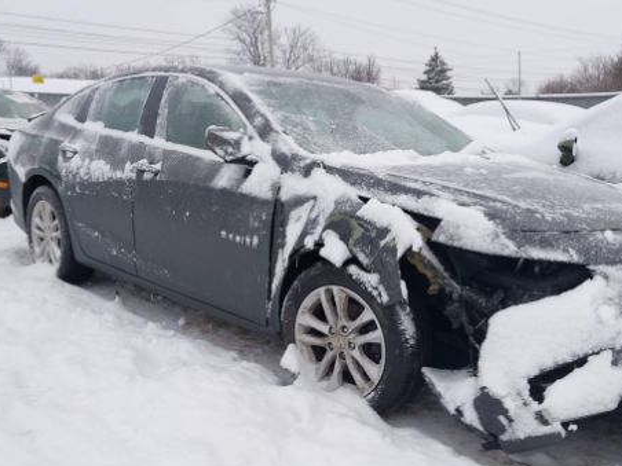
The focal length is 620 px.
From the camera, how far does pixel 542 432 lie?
206 cm

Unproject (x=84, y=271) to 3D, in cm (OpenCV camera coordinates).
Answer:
(-159, 28, 449)

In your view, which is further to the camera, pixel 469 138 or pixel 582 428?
pixel 469 138

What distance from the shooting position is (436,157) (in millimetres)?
3199

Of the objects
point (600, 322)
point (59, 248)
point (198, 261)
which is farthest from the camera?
point (59, 248)

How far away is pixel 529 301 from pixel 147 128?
2459mm

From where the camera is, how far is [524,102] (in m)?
10.4

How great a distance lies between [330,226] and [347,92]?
1.34m

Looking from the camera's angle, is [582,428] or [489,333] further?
[582,428]

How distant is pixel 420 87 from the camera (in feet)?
145

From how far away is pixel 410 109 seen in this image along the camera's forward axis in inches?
155

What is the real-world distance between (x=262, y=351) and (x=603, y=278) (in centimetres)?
191

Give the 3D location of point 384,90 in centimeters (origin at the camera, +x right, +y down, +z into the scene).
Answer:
(48, -93, 406)

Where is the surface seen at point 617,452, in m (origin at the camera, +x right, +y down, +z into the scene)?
(1.27, 0.91, 2.44)

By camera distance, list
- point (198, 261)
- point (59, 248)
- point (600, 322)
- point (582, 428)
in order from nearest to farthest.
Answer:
point (600, 322) < point (582, 428) < point (198, 261) < point (59, 248)

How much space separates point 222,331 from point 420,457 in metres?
1.71

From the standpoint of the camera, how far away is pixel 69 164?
13.9ft

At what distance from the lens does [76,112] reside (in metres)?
4.56

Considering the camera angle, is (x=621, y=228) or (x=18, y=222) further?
(x=18, y=222)

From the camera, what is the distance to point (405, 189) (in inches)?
102

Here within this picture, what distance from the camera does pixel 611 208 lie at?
255 cm

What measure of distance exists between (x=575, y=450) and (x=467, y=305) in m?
0.79

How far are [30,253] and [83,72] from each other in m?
78.6
